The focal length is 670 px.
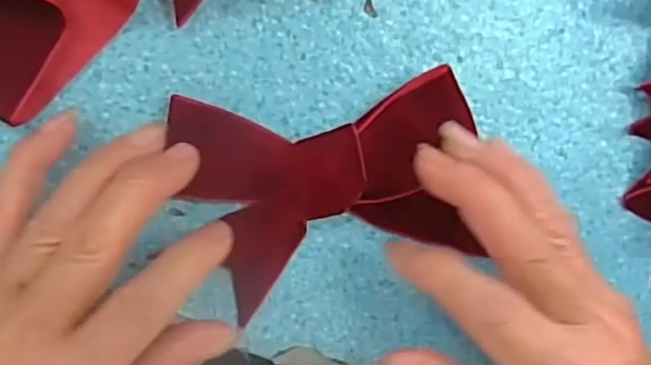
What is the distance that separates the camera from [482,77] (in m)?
0.276

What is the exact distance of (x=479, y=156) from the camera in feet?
0.780

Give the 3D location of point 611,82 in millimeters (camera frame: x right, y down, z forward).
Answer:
(121, -42, 283)

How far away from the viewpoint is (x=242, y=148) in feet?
0.839

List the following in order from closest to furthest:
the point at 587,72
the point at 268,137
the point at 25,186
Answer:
the point at 25,186
the point at 268,137
the point at 587,72

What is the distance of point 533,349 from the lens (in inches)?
8.50

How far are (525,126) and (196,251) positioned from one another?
5.73 inches

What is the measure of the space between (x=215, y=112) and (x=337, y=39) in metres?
0.057

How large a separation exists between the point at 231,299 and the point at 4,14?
0.446 feet

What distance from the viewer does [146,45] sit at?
25.6 centimetres

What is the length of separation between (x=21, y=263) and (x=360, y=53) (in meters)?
0.146

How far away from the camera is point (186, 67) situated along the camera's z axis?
0.258 m

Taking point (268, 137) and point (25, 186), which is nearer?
point (25, 186)

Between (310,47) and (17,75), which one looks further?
(310,47)

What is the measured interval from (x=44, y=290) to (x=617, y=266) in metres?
0.231

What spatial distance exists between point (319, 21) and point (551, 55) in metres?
0.099

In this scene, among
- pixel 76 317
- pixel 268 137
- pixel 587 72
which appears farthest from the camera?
pixel 587 72

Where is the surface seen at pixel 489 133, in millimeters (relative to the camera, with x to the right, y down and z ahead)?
(68, -20, 277)

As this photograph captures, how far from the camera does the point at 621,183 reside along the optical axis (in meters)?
0.287

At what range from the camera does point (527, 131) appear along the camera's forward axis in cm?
28.0

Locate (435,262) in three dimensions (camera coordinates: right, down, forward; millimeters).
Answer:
(39, 28, 234)

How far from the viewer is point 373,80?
0.269 m
